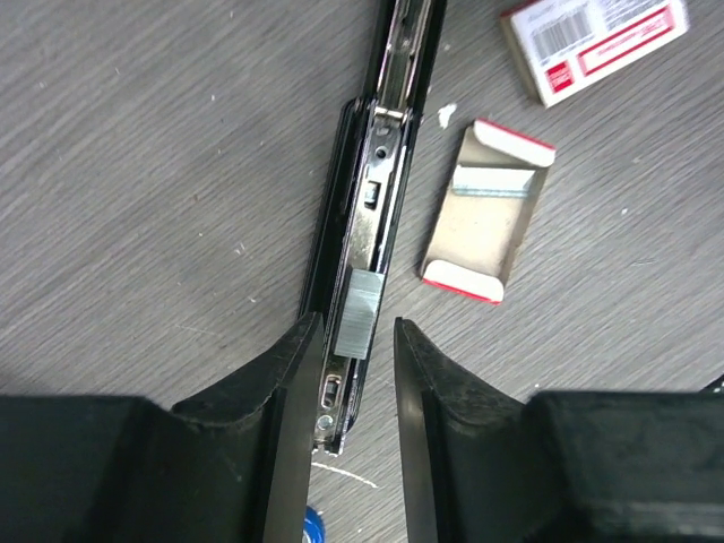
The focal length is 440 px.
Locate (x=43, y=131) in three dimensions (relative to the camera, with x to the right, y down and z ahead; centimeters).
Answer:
(-12.7, -5.6, 17.5)

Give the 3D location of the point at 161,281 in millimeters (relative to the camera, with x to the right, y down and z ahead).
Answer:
(-87, 3, 190)

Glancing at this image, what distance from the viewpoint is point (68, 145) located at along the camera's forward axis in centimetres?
17.6

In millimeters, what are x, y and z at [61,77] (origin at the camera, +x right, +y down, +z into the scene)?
(-118, -77, 172)

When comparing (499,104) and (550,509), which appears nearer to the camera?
(550,509)

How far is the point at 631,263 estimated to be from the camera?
0.212 metres

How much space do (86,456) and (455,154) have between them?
18.5cm

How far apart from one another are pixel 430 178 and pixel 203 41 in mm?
108

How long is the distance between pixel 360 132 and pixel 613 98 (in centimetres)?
12.2

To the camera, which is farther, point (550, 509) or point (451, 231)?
point (451, 231)

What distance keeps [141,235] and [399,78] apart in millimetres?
123

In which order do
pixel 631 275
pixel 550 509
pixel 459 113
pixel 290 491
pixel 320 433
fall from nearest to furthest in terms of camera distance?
pixel 550 509 < pixel 290 491 < pixel 320 433 < pixel 459 113 < pixel 631 275

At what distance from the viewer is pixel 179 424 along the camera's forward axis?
0.041 meters

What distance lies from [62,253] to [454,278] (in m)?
0.166

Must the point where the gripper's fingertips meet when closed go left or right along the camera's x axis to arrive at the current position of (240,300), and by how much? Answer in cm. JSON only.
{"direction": "left", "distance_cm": 5.2}

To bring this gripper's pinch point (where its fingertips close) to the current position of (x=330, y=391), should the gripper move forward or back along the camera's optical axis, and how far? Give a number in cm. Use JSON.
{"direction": "forward", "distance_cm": 1.9}

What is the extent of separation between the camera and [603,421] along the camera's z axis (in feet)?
0.111

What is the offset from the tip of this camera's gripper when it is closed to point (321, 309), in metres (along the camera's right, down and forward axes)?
(-0.014, -0.003, 0.023)

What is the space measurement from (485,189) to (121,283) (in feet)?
0.531

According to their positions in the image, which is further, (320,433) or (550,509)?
(320,433)

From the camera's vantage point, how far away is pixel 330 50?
18.0 cm

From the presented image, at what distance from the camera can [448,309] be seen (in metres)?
0.206

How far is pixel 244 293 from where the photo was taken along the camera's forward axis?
0.195 meters

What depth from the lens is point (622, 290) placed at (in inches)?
8.44

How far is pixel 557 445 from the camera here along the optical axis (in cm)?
3.5

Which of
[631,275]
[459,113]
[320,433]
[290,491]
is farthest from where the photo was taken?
[631,275]

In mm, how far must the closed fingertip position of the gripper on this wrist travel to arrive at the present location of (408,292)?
59
